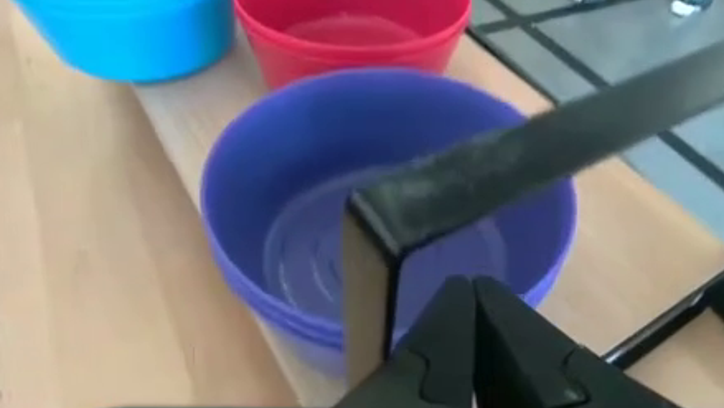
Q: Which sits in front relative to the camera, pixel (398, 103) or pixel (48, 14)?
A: Pixel (398, 103).
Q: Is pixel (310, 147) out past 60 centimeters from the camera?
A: No.
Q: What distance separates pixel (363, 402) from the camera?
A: Approximately 6.2 centimeters.
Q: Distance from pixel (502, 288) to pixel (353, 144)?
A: Approximately 19.0 centimeters.
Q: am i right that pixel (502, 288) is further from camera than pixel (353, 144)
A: No.
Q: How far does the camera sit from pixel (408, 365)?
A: Approximately 7.0 centimeters.
